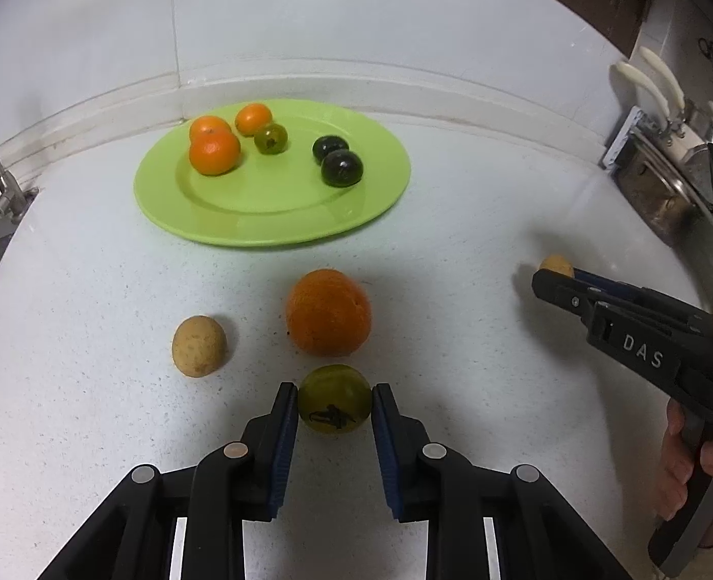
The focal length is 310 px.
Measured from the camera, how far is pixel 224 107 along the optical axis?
261mm

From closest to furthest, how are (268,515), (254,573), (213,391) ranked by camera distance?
(268,515)
(254,573)
(213,391)

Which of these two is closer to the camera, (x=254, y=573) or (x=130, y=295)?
(x=254, y=573)

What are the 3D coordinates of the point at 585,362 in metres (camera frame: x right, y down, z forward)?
(0.163, 0.047, 0.175)

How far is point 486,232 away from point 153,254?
0.241 meters

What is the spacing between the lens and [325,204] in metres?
0.202

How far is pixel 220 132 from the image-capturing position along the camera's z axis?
20.0cm

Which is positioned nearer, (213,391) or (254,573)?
(254,573)

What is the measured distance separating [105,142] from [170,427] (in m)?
0.354

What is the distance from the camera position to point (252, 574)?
84 mm

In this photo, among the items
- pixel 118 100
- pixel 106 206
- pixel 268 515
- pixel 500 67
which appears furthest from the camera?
pixel 500 67

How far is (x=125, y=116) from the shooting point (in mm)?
246

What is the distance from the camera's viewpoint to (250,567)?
0.282 feet

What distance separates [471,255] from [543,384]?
101 millimetres

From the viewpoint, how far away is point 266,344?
0.488 feet

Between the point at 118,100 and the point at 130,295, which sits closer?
the point at 130,295

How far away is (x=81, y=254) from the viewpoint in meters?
0.161

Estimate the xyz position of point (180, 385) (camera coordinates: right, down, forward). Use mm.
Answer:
(-84, 45, 128)

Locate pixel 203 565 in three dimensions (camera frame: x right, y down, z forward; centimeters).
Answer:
(-2.7, 5.0, 3.5)

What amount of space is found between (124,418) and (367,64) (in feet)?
1.293

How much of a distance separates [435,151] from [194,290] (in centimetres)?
26.4

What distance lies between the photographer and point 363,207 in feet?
0.642

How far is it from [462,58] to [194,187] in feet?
1.137
